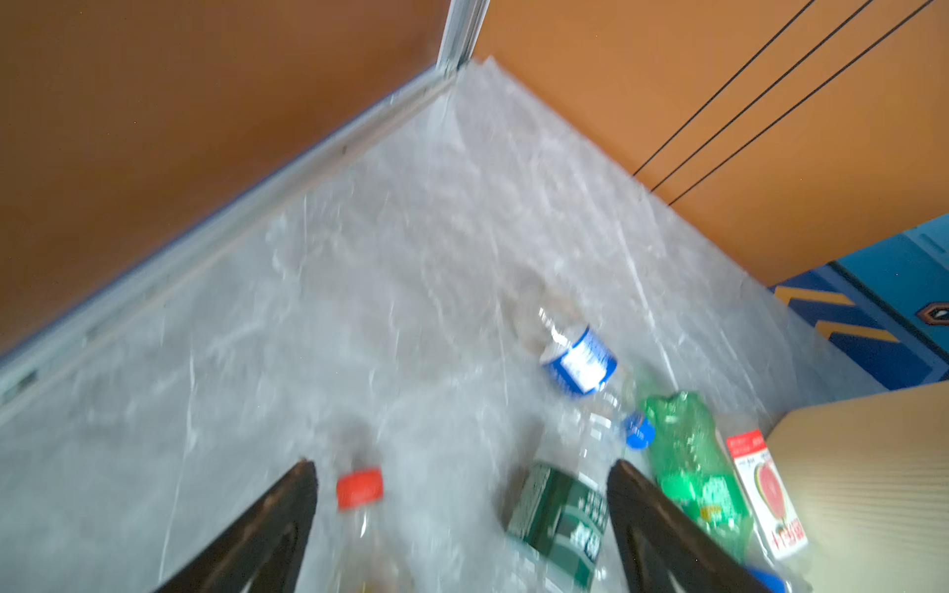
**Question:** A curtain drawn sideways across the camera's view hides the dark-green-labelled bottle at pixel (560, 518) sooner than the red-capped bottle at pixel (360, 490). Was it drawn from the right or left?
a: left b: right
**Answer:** b

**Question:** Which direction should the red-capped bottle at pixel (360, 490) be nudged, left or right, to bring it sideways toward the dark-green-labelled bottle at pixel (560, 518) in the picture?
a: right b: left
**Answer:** a

